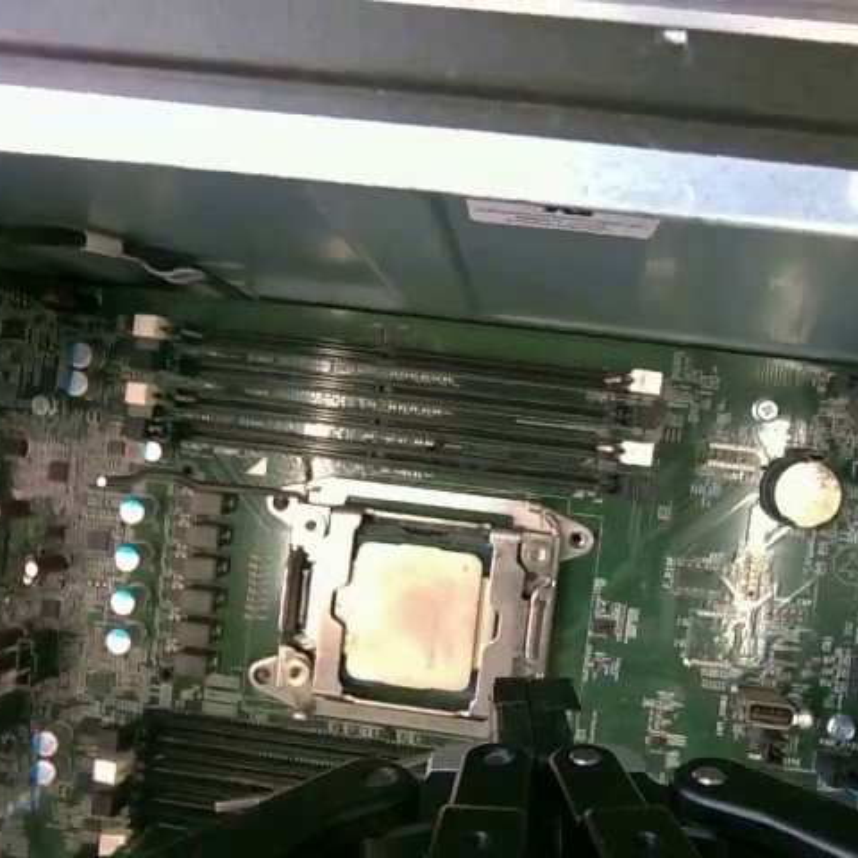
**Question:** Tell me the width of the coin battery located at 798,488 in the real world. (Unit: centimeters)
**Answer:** Looks like 2.4 cm.

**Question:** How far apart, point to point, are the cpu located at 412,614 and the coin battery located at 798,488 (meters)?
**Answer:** Around 0.124 m, point to point.

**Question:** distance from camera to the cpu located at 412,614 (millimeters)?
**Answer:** I'd say 218 mm.

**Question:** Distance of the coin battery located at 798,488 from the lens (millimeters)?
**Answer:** Maybe 214 mm.

